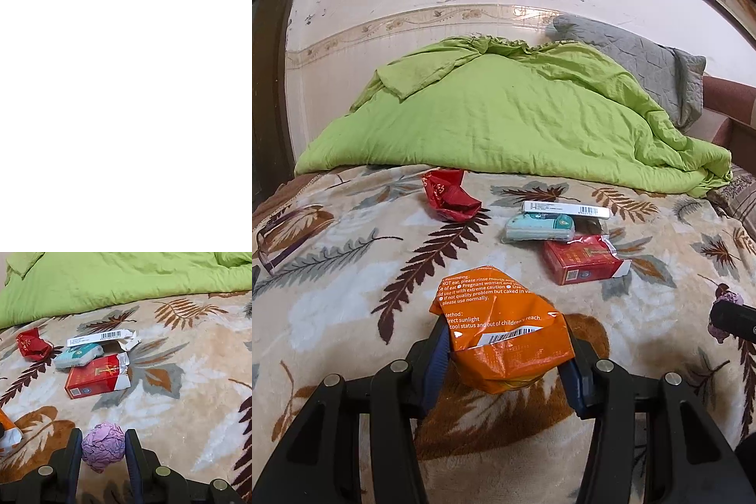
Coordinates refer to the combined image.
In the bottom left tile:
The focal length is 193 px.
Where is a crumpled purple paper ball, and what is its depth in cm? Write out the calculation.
Position in the image: (103, 445)
Opposite edges: (87, 464), (121, 429)
Apparent size = sqrt((121 - 87)**2 + (464 - 429)**2) = 49 px
True size ~ 3.1 cm
Distance from the camera = focal length * true size / apparent size = 193 * 3.1 / 49 = 12.2 cm
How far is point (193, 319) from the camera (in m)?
0.300
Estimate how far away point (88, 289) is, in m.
0.482
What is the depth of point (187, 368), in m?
0.228
